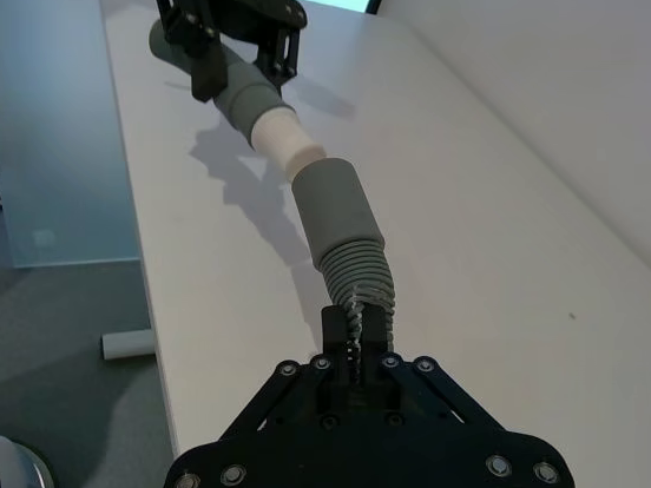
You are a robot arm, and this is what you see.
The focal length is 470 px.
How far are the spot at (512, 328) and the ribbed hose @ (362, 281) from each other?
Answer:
roughly 0.252 meters
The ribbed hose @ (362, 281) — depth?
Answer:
roughly 0.168 meters
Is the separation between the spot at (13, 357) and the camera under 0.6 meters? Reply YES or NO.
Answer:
NO
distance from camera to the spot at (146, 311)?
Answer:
roughly 1.447 meters
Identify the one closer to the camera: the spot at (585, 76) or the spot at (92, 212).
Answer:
the spot at (585, 76)
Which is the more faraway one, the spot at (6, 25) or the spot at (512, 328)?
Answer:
the spot at (6, 25)
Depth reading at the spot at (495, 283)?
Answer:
roughly 0.406 meters
